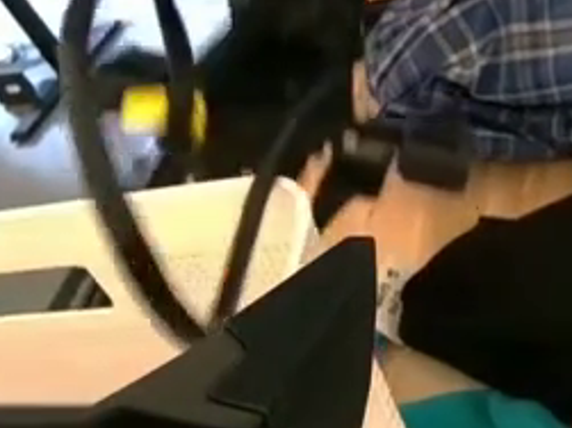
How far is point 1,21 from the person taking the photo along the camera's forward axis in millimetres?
3416

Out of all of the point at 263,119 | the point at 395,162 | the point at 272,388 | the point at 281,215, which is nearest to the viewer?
the point at 272,388

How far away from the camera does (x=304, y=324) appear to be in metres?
0.078

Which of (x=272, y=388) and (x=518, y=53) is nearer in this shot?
(x=272, y=388)

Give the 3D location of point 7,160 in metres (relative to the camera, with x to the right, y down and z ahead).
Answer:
(-0.948, -0.195, 2.753)

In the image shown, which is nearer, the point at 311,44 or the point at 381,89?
the point at 311,44

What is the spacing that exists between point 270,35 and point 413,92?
8.00 inches

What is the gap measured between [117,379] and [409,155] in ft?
0.513

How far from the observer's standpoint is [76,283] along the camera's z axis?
1.011ft

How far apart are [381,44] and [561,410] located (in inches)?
12.07

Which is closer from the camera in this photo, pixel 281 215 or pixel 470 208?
pixel 281 215

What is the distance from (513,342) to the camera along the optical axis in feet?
1.189

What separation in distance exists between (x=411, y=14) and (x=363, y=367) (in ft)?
1.578

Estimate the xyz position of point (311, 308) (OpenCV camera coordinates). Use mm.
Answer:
(3, 10, 82)

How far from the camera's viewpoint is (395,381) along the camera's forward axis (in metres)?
0.431

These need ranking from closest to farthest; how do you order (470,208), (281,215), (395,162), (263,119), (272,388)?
(272,388), (281,215), (263,119), (395,162), (470,208)

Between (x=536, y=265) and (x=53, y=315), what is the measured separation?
0.225 metres

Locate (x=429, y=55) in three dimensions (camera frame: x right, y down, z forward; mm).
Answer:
(98, -108, 492)

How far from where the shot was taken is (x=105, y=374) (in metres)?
0.328

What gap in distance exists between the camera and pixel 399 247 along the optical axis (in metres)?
0.504

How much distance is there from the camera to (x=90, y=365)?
326 millimetres

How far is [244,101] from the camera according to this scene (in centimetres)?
30.9

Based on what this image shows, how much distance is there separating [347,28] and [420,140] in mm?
64
